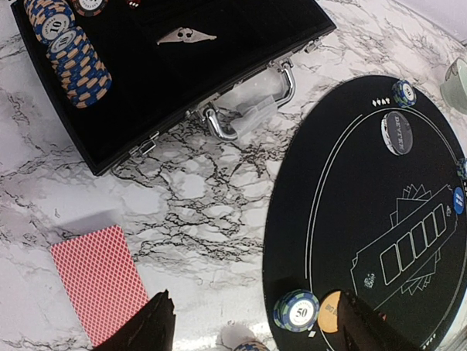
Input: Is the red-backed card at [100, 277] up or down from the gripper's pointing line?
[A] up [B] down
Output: B
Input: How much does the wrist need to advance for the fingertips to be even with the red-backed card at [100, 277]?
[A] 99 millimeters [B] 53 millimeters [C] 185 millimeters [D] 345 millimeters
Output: B
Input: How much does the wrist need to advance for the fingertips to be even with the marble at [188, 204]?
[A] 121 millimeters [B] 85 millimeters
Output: A
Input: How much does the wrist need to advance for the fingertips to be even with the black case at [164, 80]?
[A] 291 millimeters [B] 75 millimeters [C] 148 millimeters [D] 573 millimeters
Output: C
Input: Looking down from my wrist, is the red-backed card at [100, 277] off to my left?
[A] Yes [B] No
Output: A
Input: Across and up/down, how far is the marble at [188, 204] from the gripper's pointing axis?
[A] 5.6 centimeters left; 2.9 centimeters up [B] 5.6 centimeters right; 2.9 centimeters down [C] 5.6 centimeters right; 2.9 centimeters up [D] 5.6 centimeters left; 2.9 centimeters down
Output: D
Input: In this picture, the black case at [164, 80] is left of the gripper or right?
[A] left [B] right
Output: A
